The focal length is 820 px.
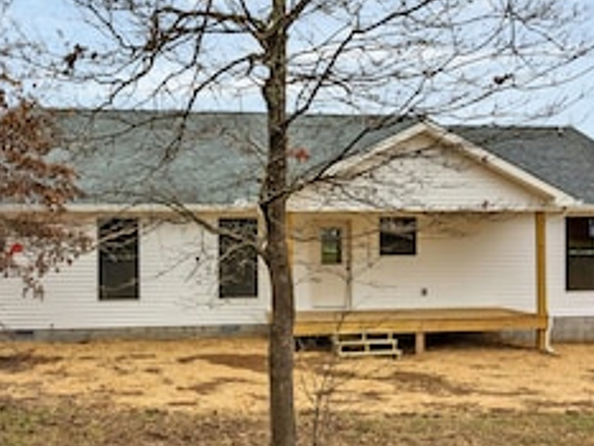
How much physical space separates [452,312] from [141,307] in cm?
563

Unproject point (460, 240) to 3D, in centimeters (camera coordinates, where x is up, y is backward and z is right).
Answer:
(-36, -1585, 314)

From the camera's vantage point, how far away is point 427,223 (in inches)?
582

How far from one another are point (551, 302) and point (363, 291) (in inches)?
146

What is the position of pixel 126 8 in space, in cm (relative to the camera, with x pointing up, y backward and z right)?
(123, -474, -99)

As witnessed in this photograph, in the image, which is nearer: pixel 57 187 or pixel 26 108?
pixel 26 108

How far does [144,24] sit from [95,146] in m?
1.10

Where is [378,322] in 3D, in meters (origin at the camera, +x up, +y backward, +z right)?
(-1.70, -13.85, 1.38)

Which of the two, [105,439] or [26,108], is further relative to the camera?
[26,108]

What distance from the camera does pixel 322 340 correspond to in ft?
48.4

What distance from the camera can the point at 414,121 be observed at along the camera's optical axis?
4.78 metres

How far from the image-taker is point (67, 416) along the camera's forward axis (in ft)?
26.8

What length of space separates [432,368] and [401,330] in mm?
1440

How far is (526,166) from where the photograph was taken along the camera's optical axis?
1676cm

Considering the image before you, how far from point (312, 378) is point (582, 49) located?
7.62 meters

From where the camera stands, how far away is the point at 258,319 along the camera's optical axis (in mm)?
15101

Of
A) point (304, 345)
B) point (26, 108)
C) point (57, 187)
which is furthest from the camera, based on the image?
point (304, 345)

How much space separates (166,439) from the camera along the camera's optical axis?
7.23 meters

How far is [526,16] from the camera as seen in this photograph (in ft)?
14.8

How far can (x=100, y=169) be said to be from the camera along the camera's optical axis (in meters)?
15.0

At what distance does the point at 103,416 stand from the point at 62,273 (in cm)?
665

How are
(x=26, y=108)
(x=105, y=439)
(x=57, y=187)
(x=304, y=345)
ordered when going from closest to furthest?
(x=105, y=439) < (x=26, y=108) < (x=57, y=187) < (x=304, y=345)

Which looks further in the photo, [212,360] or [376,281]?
[376,281]
